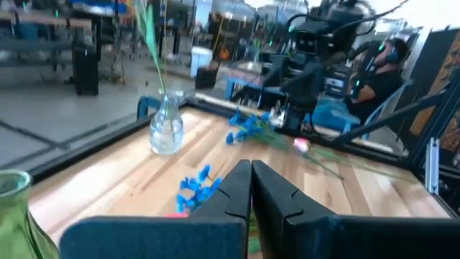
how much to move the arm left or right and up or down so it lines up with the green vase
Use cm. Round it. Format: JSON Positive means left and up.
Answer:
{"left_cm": 19, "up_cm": -11}
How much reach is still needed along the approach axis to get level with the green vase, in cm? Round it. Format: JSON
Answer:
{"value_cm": 6}
